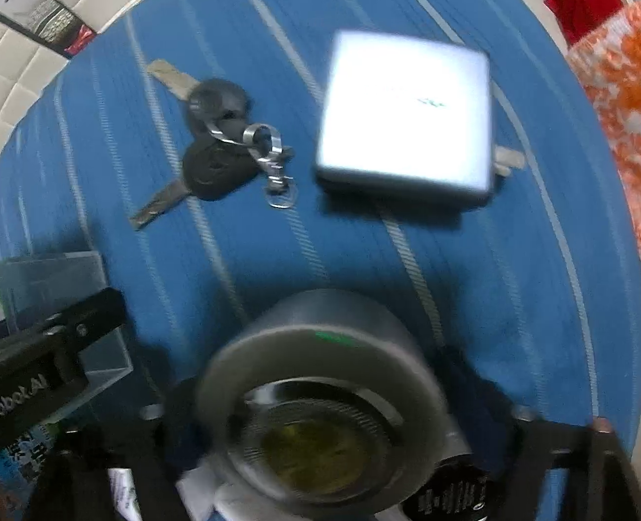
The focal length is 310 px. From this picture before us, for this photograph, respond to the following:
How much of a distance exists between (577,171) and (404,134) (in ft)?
0.30

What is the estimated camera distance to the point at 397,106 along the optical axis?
8.0cm

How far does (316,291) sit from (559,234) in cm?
10.5

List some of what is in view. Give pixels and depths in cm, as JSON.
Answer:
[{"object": "black-lidded white jar", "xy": [449, 501], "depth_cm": 8.7}, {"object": "silver round tin", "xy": [320, 407], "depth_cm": 6.3}]

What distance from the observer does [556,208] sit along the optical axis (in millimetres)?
99

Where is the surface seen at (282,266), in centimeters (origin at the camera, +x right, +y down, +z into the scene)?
(-1.4, 0.2, 11.5)

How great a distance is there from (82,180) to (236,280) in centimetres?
11.3

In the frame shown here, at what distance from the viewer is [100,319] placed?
104mm

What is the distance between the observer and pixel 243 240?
0.383ft

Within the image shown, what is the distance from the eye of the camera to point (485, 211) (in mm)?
104

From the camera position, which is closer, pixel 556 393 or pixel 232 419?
pixel 232 419

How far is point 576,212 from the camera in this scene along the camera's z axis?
0.10 m

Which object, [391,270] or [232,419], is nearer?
[232,419]

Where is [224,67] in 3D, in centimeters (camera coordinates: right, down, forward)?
(-4.5, -8.8, 11.3)

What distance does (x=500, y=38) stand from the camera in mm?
95

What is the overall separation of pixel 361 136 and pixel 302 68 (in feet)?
0.18

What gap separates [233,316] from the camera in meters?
0.12

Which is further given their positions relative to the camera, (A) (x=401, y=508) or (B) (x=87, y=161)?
(B) (x=87, y=161)
